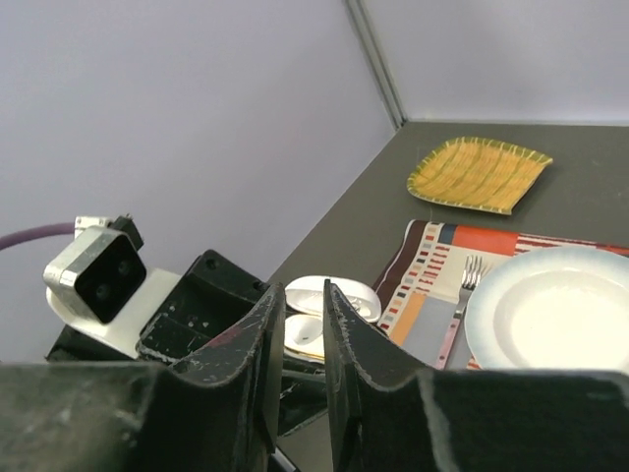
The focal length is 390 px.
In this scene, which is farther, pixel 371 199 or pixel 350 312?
pixel 371 199

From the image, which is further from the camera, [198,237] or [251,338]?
[198,237]

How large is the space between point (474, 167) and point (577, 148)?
16.0 centimetres

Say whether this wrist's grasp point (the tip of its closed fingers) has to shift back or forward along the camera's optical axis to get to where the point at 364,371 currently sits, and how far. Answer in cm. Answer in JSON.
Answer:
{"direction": "back", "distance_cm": 7.9}

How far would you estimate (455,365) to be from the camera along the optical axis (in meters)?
0.479

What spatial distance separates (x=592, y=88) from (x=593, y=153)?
119mm

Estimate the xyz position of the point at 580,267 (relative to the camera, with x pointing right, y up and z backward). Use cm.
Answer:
(31.7, -3.4, -45.5)

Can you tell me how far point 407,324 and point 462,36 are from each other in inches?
21.40

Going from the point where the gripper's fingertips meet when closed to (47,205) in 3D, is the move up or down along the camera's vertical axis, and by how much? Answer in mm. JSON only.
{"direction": "up", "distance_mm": 69}

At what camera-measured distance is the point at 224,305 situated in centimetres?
24.0

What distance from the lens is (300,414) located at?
212 millimetres

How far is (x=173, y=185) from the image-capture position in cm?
65.8

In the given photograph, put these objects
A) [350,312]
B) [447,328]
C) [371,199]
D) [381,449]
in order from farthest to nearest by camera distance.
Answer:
[371,199]
[447,328]
[350,312]
[381,449]

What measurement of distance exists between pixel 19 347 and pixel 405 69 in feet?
2.906

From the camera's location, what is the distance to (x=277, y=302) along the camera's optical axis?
12.0 centimetres

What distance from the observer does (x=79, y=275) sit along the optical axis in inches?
7.50

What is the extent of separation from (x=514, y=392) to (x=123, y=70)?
67.6 cm

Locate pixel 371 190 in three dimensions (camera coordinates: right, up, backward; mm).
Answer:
(121, 102, -807)

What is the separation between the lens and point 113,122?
0.581 metres

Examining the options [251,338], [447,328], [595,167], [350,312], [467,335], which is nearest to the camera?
[251,338]

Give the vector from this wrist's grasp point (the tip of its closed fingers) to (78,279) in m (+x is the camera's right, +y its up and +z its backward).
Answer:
(-0.114, 0.000, -0.041)

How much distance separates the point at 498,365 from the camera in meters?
0.421

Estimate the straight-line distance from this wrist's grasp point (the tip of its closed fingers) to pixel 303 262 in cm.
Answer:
60.7

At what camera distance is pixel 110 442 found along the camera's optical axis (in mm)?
30

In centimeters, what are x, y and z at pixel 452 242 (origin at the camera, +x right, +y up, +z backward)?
(21.7, -0.5, -60.3)

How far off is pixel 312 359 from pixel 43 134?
54.2 centimetres

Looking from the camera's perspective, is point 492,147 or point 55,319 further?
point 492,147
